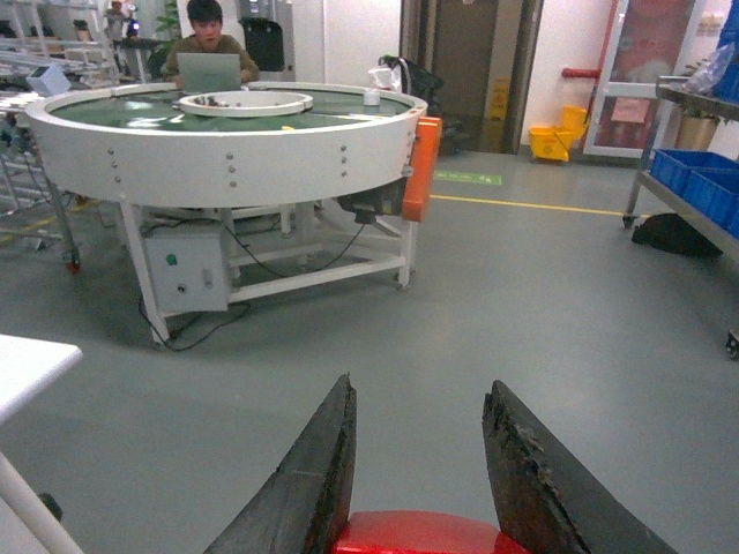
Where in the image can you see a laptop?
(207,73)

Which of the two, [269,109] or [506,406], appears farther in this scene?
[269,109]

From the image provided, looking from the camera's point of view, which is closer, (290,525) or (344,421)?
(290,525)

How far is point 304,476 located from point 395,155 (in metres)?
1.834

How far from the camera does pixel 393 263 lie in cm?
223.5

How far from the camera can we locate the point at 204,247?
1.658 metres

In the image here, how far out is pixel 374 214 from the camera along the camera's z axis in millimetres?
2027

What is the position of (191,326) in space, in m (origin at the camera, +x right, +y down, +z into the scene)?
(-0.790, 0.160, 1.986)

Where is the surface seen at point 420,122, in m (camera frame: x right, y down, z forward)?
(0.190, -0.692, 1.918)

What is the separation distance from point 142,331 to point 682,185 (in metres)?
2.820

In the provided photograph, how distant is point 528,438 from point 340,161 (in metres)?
1.615

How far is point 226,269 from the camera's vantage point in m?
1.778

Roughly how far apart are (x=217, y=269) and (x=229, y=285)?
13.3 centimetres

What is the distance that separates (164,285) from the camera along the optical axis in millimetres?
1696

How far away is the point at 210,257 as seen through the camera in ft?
5.513

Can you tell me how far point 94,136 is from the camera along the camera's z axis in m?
1.454

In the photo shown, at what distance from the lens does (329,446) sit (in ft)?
0.249

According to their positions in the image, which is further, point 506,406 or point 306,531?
point 506,406
